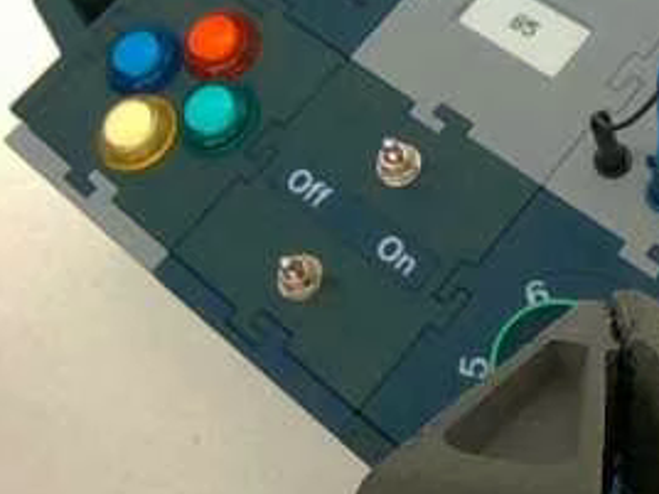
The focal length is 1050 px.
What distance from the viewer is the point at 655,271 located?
34.0 cm

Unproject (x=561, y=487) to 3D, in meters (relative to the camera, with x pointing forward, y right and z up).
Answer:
(0.083, 0.019, -0.019)

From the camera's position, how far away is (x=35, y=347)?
1.736ft

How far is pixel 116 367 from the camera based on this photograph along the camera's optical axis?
20.04 inches

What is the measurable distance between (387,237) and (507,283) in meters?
0.049

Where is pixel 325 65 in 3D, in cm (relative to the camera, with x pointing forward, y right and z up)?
(42.1, 0.0, 7.3)

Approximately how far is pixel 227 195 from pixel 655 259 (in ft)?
0.541

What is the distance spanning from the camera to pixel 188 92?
1.440 feet

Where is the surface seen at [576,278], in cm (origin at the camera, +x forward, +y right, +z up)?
(34.9, 8.4, -1.1)

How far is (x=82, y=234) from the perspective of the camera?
0.544 meters

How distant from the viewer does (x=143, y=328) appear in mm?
511

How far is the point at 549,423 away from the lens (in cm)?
9.5

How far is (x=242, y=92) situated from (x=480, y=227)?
12.0cm

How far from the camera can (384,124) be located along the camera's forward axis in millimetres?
401

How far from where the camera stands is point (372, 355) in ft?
1.203

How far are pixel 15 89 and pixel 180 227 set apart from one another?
0.225m
